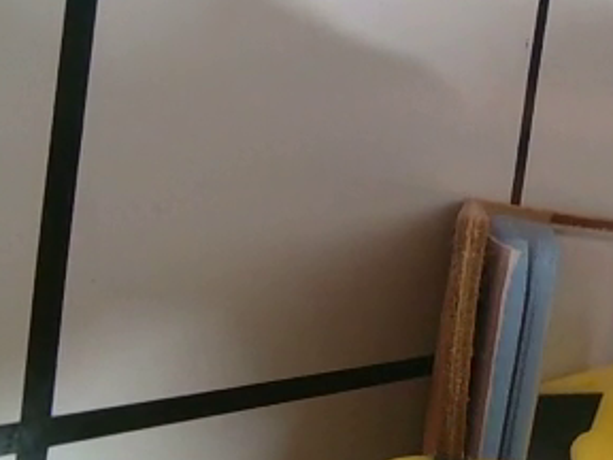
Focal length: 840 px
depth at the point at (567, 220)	18.8 cm
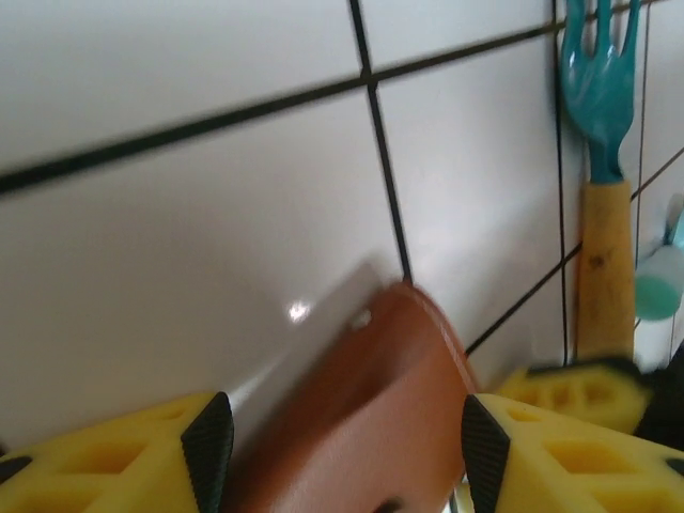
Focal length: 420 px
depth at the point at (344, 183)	10.6 cm
